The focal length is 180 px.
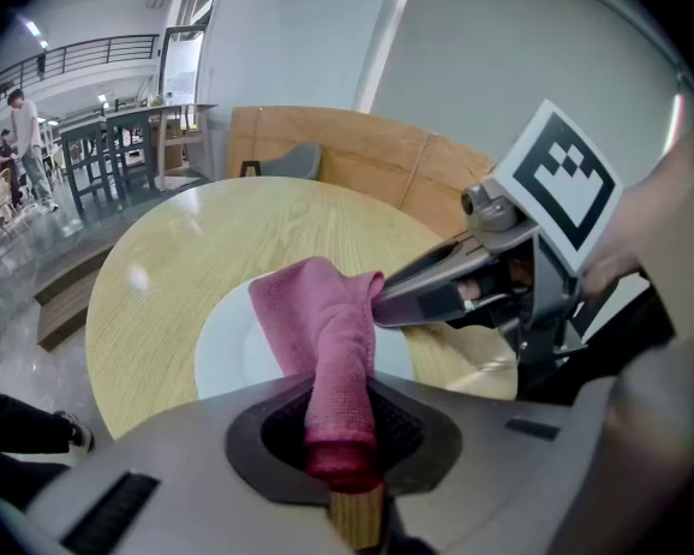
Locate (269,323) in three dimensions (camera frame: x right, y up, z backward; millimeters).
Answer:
(-60, -36, -131)

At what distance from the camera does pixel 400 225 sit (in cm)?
39.5

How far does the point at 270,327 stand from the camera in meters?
0.130

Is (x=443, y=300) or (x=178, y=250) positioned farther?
(x=178, y=250)

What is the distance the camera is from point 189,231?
7.13 inches

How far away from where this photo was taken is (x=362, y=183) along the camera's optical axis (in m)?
0.927

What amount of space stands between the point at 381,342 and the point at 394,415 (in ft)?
0.268

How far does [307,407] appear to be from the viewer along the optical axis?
0.235 ft

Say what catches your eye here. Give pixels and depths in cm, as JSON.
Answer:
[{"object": "pink cloth", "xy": [325, 326], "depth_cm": 11.5}]

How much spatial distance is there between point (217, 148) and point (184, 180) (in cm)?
55.2

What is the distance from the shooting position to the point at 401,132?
27.90 inches

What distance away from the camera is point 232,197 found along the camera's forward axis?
272 mm

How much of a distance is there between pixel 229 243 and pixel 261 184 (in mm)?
235

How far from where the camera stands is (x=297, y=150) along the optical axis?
0.975 m

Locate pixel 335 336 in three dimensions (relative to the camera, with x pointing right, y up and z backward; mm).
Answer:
(-7, -36, -107)

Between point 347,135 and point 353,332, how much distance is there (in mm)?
1076

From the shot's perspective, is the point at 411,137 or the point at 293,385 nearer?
the point at 293,385

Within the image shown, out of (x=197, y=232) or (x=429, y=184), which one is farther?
(x=429, y=184)
